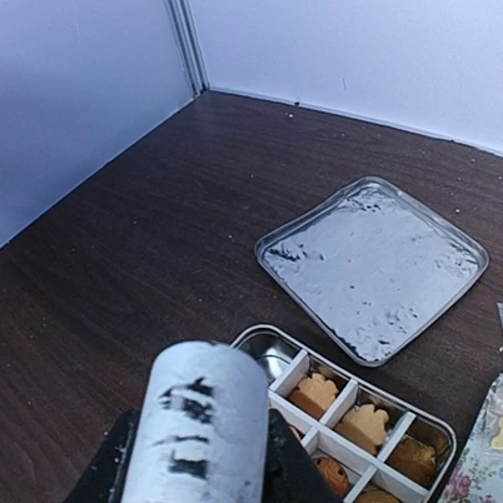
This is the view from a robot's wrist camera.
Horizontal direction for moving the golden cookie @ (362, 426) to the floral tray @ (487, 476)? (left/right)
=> right
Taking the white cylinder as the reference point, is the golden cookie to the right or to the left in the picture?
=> right
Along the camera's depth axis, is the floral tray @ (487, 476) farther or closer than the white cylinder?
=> farther
